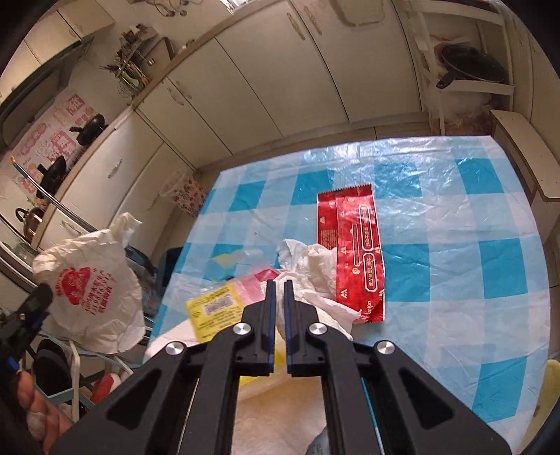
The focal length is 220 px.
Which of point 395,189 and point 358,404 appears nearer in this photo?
point 358,404

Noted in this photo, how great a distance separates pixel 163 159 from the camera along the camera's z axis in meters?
1.199

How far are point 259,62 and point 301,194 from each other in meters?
0.823

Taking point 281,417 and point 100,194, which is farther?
point 100,194

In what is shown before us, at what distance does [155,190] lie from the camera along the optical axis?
45.45 inches

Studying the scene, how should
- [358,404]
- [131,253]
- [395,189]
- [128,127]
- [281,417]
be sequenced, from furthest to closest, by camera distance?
[128,127], [131,253], [395,189], [281,417], [358,404]

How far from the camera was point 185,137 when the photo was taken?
1164mm

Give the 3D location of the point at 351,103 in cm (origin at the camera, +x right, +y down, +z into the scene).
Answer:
(31.9, -58.7, 79.1)

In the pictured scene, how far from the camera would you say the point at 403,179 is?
213 mm

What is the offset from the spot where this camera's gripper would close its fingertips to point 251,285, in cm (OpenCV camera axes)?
(-2.7, 0.9, 6.1)

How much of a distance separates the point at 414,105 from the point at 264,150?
85.3 cm

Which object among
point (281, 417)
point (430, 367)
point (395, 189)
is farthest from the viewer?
point (395, 189)

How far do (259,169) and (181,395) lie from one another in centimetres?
34.2

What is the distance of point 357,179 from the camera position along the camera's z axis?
245mm

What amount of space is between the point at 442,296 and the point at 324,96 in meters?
0.942

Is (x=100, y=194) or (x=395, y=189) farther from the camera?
(x=100, y=194)

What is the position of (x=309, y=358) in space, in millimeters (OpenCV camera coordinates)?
(10, 44, 67)

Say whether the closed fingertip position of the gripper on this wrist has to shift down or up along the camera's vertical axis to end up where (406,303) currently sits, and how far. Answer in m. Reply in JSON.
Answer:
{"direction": "down", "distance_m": 0.022}

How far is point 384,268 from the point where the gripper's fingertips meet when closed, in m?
0.102

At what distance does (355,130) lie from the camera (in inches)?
36.41

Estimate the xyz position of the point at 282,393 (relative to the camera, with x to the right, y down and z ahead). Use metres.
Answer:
(0.002, 0.145, 0.156)

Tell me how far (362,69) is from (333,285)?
34.89 inches

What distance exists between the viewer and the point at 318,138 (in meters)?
1.029

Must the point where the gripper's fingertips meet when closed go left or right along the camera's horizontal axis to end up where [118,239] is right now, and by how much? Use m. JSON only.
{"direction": "left", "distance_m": 0.165}

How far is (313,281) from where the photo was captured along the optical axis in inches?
7.62

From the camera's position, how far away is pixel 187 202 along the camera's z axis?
110.9 centimetres

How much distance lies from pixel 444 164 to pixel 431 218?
8.3cm
